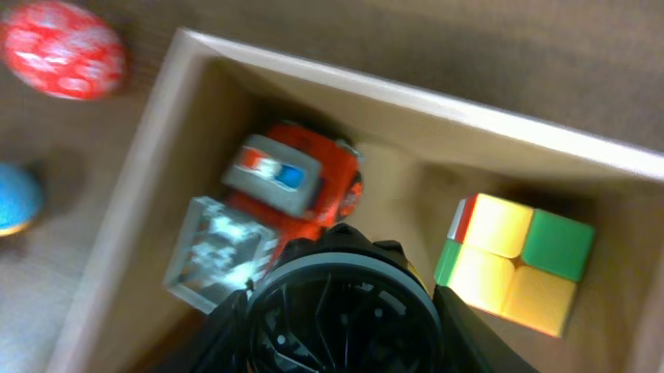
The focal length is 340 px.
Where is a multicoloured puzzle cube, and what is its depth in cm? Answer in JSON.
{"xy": [517, 248], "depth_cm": 15.6}
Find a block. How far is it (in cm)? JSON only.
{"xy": [558, 239], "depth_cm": 15.0}
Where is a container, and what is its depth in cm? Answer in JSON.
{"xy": [448, 148], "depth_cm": 16.8}
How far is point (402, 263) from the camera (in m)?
0.08
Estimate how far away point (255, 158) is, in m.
0.17
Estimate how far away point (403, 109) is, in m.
0.14
